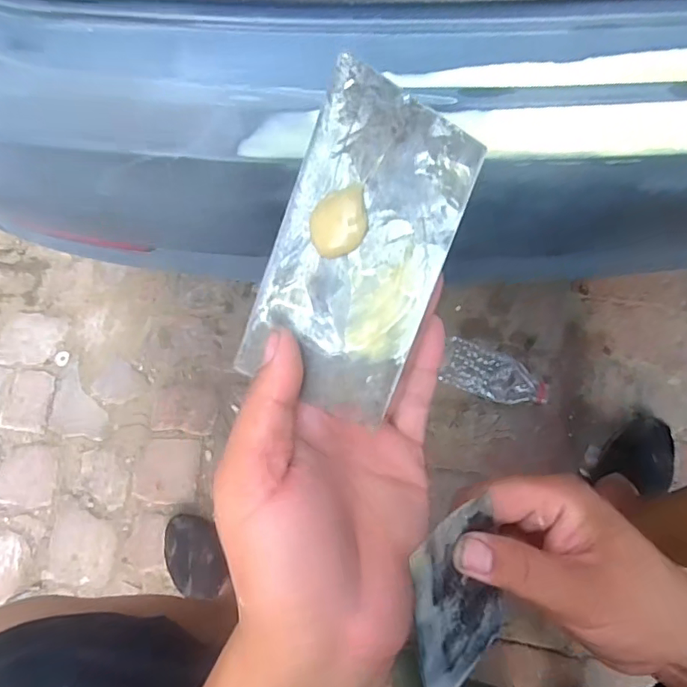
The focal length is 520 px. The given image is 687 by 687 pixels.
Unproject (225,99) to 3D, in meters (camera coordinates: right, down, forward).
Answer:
(-0.078, -0.162, 0.345)

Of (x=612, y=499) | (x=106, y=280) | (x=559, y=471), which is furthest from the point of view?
(x=106, y=280)

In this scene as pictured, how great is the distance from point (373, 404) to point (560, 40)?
27.7 cm

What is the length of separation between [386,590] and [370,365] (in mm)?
91

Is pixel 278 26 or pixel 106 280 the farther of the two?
pixel 106 280

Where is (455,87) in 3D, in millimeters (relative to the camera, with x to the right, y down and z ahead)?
(72, -166, 336)

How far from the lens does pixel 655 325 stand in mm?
949

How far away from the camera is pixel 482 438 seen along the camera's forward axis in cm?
87.8

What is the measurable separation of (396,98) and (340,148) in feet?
0.10

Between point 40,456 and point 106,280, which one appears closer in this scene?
point 40,456

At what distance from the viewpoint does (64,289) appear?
40.03 inches

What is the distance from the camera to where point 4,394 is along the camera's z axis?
3.056 ft

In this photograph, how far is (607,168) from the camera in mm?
368

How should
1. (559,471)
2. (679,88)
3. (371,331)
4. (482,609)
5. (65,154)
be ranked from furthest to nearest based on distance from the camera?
(559,471) → (65,154) → (679,88) → (482,609) → (371,331)

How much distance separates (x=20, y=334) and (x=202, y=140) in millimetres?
808

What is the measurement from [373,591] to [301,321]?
0.376ft

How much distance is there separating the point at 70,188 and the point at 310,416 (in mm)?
332

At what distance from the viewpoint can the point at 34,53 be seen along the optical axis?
13.61 inches

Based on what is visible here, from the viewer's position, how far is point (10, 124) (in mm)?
379

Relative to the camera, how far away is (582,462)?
2.892 feet

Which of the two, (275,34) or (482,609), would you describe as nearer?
(482,609)

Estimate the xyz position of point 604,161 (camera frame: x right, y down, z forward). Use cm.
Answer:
(18.1, -12.6, 36.1)

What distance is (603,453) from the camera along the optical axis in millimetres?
873
